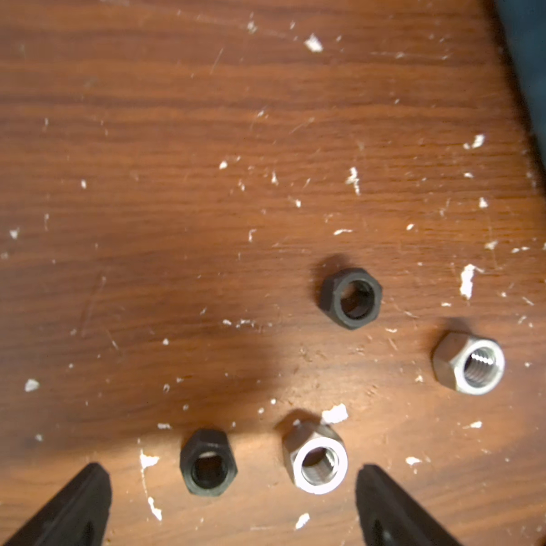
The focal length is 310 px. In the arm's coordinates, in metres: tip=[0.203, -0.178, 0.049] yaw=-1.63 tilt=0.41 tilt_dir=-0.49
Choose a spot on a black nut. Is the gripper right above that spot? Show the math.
Black nut: pixel (208, 467)
Where the gripper would land: (215, 419)
Error right in the image ~ -0.003 m
Error up in the image ~ -0.015 m
Image right, in the arm's axes = (cos(yaw), sin(yaw)) = (cos(-1.63), sin(-1.63)) = (-0.059, -0.998)
Image up, in the arm's axes = (-sin(yaw), cos(yaw)) = (0.998, -0.059)
Move = error right * image right + error up * image up = -0.003 * (-0.059, -0.998) + (-0.015) * (0.998, -0.059) = (-0.015, 0.004) m
Target = tip + move = (0.203, -0.178) + (-0.015, 0.004) = (0.188, -0.174) m
Distance to move = sqrt((-0.015)**2 + 0.004**2) = 0.016 m
Lined up (within 0.02 m)? 0.016 < 0.02, so yes
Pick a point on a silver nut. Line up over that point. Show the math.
Silver nut: pixel (314, 464)
Where the gripper would land: (215, 419)
Error right in the image ~ 0.042 m
Error up in the image ~ -0.020 m
Image right, in the arm's axes = (cos(yaw), sin(yaw)) = (cos(-1.63), sin(-1.63)) = (-0.059, -0.998)
Image up, in the arm's axes = (-sin(yaw), cos(yaw)) = (0.998, -0.059)
Move = error right * image right + error up * image up = 0.042 * (-0.059, -0.998) + (-0.020) * (0.998, -0.059) = (-0.022, -0.041) m
Target = tip + move = (0.203, -0.178) + (-0.022, -0.041) = (0.181, -0.219) m
Distance to move = sqrt((-0.022)**2 + (-0.041)**2) = 0.047 m
Already lined up (within 0.02 m)? 0.047 >= 0.02, so no
